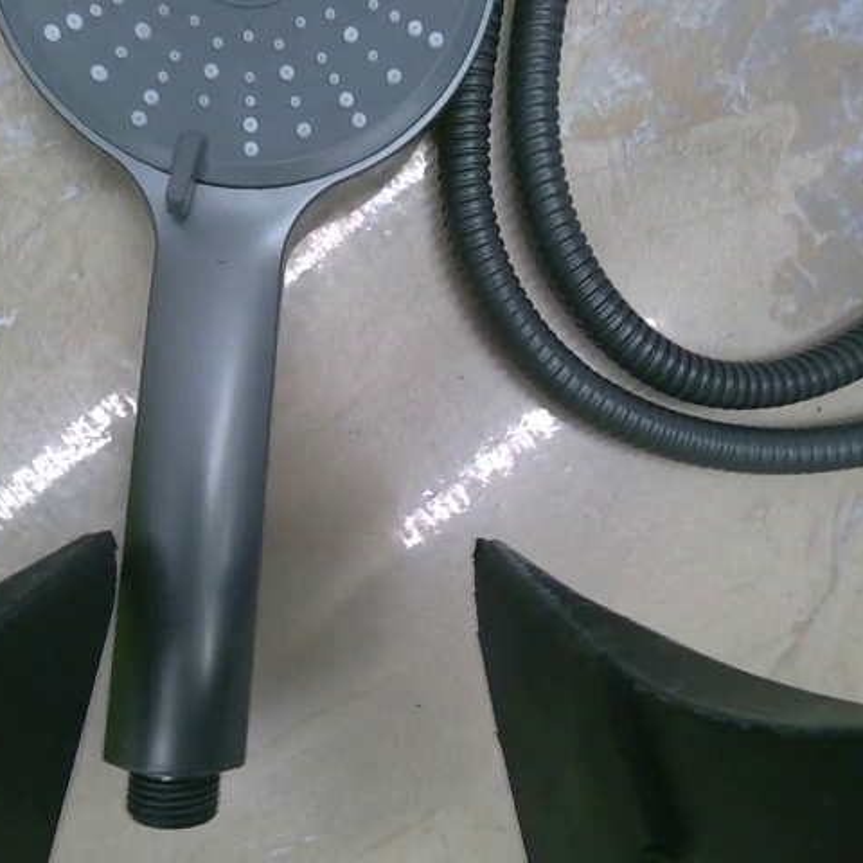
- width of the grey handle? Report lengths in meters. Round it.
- The grey handle: about 0.03m.
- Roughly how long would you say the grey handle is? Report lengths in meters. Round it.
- About 0.13m, I think.
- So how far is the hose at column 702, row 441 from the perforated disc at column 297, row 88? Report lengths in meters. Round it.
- About 0.14m.
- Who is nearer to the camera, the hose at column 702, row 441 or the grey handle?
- The grey handle is in front.
